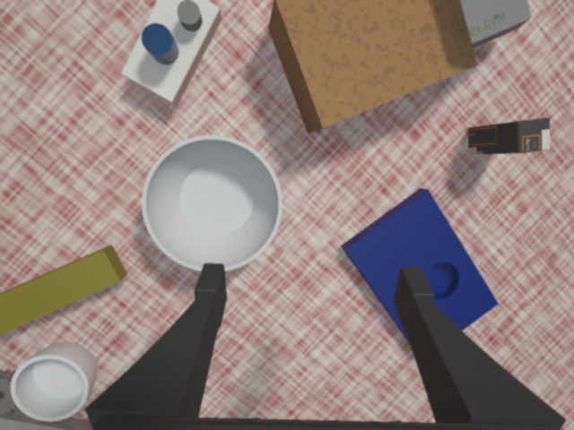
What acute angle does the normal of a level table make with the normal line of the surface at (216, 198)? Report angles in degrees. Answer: 0 deg
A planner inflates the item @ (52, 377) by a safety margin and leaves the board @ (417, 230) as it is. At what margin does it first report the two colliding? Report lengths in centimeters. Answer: 20.4 cm
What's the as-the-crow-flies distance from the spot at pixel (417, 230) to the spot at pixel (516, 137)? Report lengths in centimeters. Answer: 9.0 cm
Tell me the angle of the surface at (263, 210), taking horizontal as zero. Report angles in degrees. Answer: 59 deg
